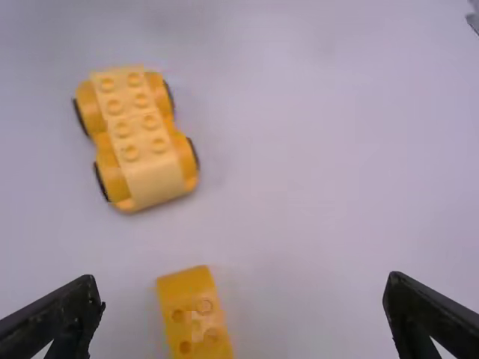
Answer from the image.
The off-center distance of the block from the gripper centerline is 26mm left.
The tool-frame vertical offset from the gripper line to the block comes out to 58mm down.
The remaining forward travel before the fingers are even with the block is 39mm.
